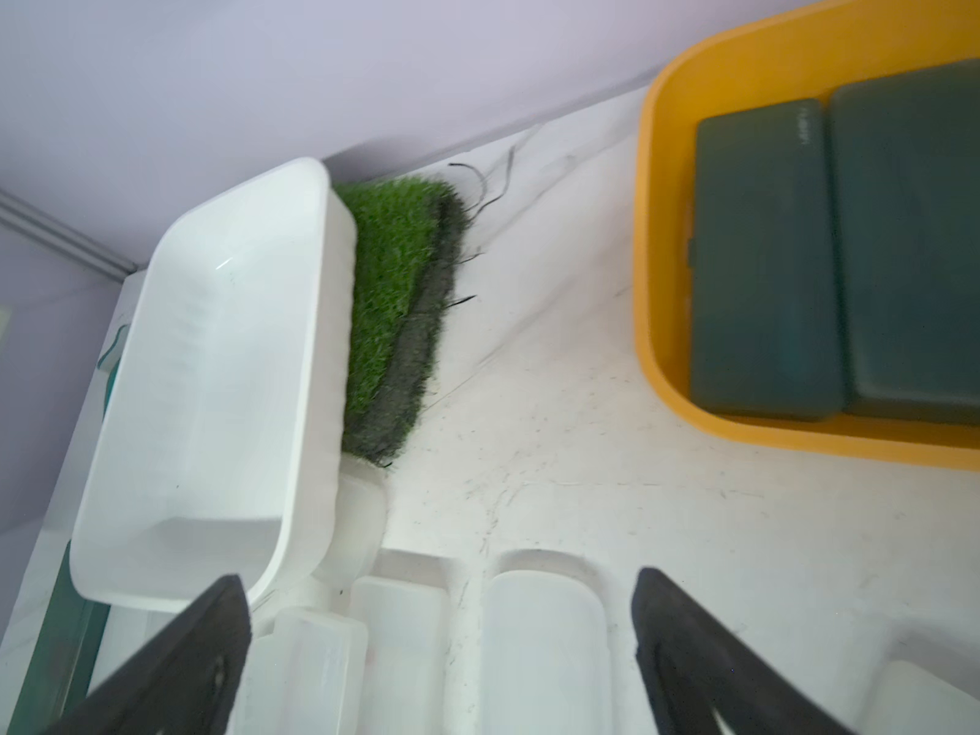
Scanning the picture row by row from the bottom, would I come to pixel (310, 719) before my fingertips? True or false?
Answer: true
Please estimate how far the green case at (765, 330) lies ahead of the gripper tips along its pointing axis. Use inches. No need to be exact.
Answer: 6in
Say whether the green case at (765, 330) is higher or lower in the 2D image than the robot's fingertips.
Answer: higher
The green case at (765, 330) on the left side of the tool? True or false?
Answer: false
